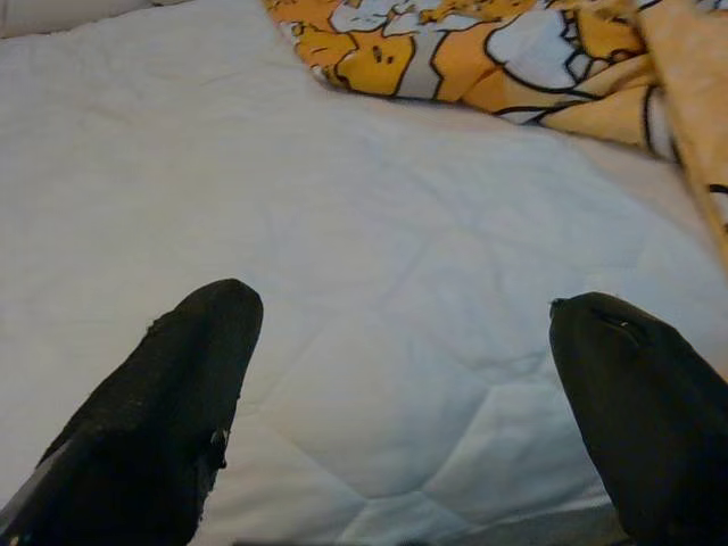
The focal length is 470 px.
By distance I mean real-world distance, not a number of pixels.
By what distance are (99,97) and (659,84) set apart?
72.2 cm

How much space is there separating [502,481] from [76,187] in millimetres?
518

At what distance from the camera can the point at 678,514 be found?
0.202 feet

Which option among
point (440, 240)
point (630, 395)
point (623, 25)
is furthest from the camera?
point (623, 25)

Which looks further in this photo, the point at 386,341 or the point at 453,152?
the point at 453,152

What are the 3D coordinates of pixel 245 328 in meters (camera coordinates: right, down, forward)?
(-0.024, 0.011, 0.094)

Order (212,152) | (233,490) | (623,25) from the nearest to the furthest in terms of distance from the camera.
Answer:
(233,490) < (623,25) < (212,152)

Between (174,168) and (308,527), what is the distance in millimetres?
397

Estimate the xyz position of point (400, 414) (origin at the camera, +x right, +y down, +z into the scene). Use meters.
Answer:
(0.023, 0.092, 0.303)

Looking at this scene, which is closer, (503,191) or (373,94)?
(503,191)

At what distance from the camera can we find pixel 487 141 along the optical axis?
0.466 metres

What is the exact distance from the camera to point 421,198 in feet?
1.376

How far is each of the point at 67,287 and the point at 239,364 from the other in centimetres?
38.7

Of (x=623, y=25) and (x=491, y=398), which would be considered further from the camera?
(x=623, y=25)

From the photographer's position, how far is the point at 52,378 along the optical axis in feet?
1.102

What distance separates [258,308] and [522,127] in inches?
17.44

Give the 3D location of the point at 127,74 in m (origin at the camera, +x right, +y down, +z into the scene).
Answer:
(-0.383, -0.320, 0.741)

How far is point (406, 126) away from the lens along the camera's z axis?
50.7 centimetres

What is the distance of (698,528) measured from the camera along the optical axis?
6.0 cm

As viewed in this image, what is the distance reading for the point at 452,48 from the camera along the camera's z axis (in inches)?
19.47

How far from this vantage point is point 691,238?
1.155 ft

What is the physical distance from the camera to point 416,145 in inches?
18.87

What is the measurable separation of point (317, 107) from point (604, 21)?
317 mm
